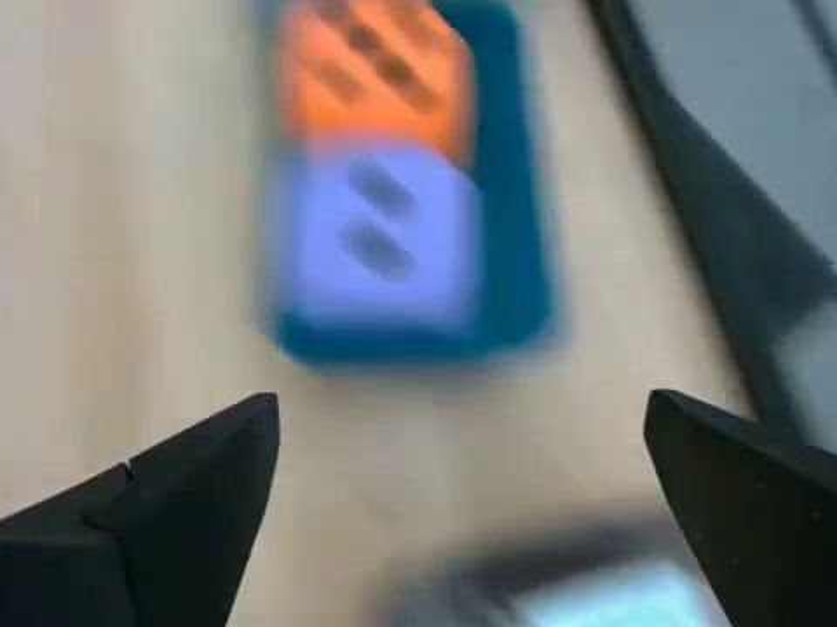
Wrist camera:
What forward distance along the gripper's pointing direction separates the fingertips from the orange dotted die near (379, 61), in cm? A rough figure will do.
approx. 18 cm
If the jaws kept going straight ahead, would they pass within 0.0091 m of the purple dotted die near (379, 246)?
no
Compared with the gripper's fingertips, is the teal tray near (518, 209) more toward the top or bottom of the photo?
top
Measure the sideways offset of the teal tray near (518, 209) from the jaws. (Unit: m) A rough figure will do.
right 0.04 m
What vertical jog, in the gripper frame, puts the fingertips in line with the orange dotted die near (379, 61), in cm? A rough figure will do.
up 8 cm
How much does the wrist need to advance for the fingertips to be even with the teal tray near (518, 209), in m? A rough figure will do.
approx. 0.16 m
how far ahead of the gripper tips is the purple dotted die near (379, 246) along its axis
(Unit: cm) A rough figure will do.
approx. 13 cm
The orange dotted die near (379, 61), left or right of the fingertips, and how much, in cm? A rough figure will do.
left 2 cm
